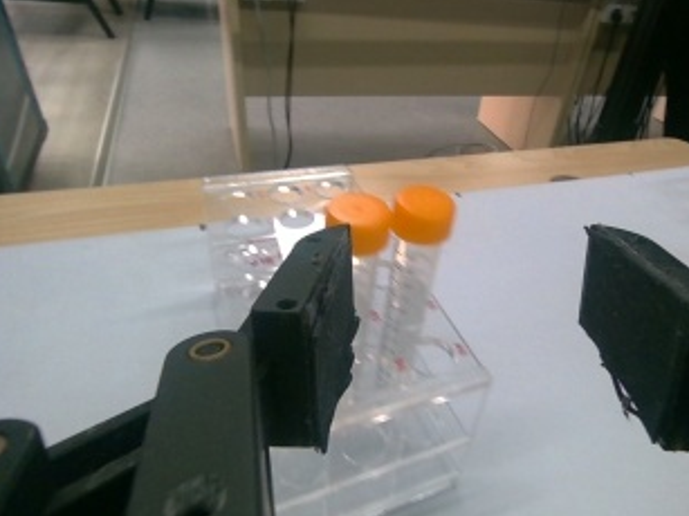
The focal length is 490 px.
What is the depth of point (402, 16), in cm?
141.5
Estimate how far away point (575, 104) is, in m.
1.78
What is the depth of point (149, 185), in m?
0.40
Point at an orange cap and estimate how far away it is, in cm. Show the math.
Location: (425, 207)
Edge pixels: (393, 215), (452, 215)
Size in the image = 452 - 393 = 59 px
Actual size ~ 1.9 cm
Distance from the camera = focal length * actual size / size in the image = 490 * 1.9 / 59 = 15.8 cm
